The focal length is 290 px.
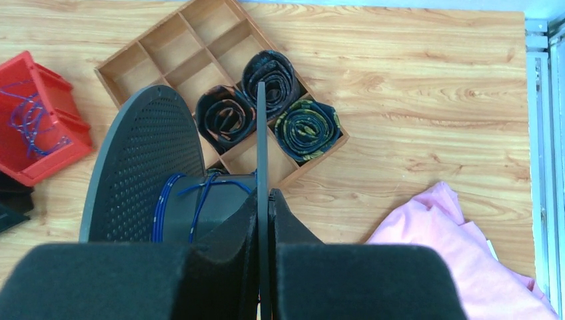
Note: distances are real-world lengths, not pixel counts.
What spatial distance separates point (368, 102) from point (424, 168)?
0.451 ft

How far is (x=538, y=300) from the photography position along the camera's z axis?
1.204 feet

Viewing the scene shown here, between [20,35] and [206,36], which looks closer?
[206,36]

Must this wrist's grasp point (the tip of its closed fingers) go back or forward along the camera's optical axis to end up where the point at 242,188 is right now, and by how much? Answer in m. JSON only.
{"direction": "forward", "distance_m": 0.020}

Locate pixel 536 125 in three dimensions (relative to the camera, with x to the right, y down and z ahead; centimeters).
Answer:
(41.8, -5.4, 46.1)

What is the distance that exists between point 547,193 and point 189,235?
1.833ft

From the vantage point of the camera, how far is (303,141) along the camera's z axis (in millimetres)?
430

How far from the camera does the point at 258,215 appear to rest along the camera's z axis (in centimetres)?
10.5

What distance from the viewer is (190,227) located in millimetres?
155

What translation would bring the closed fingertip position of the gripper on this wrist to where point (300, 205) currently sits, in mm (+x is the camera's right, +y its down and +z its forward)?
(39, 54, 303)

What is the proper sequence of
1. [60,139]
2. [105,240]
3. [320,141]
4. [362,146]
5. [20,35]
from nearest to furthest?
1. [105,240]
2. [320,141]
3. [362,146]
4. [60,139]
5. [20,35]

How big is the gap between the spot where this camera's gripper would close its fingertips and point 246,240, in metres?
0.067

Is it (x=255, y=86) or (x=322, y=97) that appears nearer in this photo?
(x=255, y=86)

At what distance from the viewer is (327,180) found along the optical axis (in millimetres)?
456

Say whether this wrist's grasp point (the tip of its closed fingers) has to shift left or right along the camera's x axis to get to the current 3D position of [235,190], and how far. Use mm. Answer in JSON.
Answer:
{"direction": "left", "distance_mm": 20}

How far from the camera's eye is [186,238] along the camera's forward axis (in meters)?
0.154

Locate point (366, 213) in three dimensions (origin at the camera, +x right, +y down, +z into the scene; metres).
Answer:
(0.133, 0.084, 0.442)

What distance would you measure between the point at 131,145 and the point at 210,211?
54 millimetres

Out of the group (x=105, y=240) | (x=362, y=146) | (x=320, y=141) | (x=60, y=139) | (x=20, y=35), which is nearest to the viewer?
(x=105, y=240)

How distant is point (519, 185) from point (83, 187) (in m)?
0.703

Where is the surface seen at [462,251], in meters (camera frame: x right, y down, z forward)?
(0.252, 0.128, 0.391)

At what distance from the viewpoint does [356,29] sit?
0.497m

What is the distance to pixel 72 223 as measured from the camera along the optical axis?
1.572ft

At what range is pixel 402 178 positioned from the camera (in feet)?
1.464

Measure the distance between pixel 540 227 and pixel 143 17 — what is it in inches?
29.83

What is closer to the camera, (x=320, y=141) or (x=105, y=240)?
(x=105, y=240)

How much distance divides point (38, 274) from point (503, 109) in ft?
1.888
